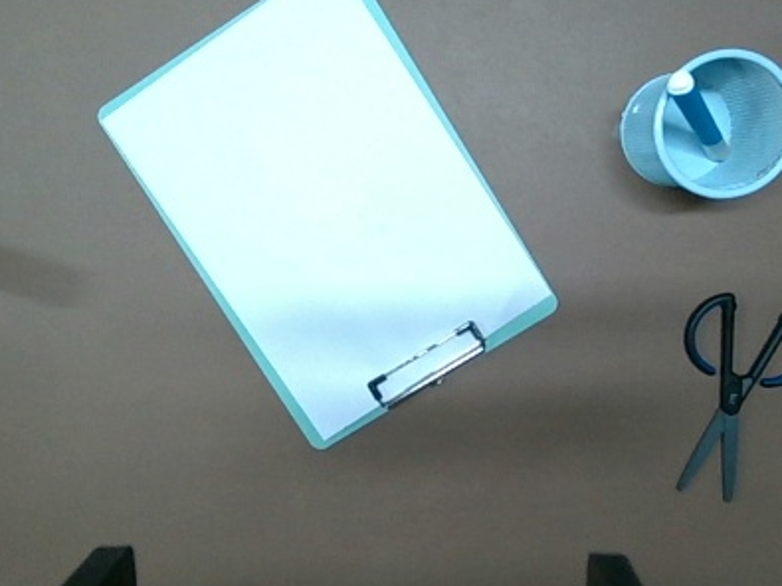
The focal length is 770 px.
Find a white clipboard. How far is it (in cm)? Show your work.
Position in the image: (292, 149)
Edges: (218, 29), (436, 378)
Size in the image = √((436 - 218)² + (378 - 29)²) = 411 px
Real size ≈ 30.6 cm
Depth = focal length · real size / size in the image = 770 · 30.6 / 411 = 57.3 cm
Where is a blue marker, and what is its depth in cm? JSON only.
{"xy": [687, 99], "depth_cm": 46.4}
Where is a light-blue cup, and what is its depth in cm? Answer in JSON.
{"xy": [723, 141], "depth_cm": 54.1}
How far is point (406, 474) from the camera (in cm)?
60.3
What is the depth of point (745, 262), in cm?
57.2
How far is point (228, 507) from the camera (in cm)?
61.2
